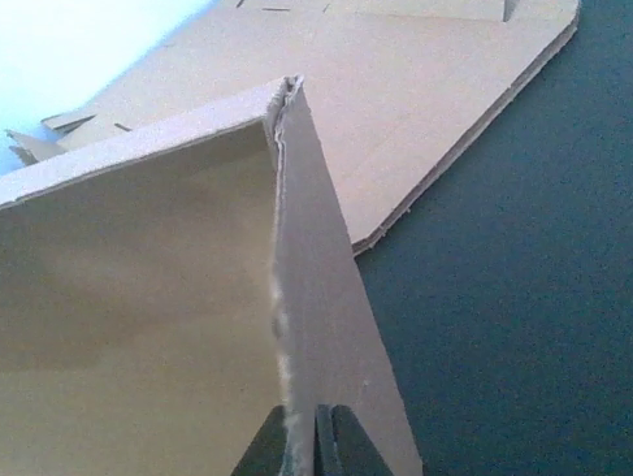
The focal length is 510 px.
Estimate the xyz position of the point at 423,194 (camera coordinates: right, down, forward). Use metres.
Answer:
(0.073, -0.030, 0.353)

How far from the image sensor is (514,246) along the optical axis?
298mm

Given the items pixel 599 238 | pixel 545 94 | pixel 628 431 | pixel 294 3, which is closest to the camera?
pixel 628 431

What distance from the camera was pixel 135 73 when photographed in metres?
0.71

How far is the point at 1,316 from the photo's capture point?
0.607ft

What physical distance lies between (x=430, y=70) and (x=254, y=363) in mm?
334

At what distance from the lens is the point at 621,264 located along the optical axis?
0.27 metres

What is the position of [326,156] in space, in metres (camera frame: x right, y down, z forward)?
(0.008, -0.064, 0.409)

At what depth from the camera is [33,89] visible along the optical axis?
65.6 centimetres

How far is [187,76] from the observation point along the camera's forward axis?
0.63m

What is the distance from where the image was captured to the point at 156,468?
231 mm

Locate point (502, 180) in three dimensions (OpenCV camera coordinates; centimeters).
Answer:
(12.1, -3.8, 33.7)

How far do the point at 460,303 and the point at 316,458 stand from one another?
223mm

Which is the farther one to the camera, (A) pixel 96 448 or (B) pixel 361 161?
(B) pixel 361 161

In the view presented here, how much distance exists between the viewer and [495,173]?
1.126 ft

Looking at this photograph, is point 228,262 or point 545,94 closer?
point 228,262

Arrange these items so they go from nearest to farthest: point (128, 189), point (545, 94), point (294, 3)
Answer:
point (128, 189)
point (545, 94)
point (294, 3)

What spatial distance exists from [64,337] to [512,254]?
23.6cm

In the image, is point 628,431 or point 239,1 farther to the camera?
point 239,1

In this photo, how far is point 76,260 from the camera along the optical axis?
0.17 metres

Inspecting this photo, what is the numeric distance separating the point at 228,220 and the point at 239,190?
0.01m

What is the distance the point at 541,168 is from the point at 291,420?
0.30 meters

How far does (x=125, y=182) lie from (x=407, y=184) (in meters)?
0.23
